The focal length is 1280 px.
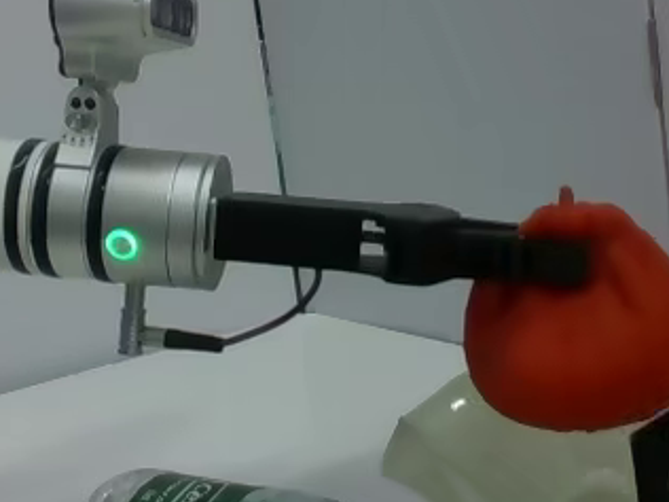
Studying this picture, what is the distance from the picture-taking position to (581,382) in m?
0.477

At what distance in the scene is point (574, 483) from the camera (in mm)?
607

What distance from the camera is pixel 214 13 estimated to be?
39.84 inches

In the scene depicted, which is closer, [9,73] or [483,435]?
[483,435]

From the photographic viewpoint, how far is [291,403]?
0.827 m

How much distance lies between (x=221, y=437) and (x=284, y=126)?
0.338 meters

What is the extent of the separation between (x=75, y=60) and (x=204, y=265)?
10.2 centimetres

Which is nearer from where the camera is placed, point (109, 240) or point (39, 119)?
point (109, 240)

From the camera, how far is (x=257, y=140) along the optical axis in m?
1.044

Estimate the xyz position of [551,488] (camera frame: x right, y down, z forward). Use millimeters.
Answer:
(100, 109, 602)

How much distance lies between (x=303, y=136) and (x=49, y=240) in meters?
0.506

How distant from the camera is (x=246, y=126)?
103.7 centimetres

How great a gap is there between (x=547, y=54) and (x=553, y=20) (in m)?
0.022

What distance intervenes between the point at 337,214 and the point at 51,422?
16.11 inches

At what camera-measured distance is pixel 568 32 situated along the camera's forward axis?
2.474 feet

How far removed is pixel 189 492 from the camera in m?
0.515

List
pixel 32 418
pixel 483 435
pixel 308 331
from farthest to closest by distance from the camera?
pixel 308 331, pixel 32 418, pixel 483 435

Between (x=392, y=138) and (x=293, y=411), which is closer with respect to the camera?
(x=293, y=411)

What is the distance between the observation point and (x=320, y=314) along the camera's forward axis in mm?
1052

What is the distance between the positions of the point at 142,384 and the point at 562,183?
13.24 inches

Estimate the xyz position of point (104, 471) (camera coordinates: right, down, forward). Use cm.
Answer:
(-13.3, 12.7, 74.2)

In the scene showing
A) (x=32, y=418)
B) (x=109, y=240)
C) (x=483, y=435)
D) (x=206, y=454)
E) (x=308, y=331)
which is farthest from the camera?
(x=308, y=331)

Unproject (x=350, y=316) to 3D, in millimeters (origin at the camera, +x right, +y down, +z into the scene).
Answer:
(13, 52, 1018)
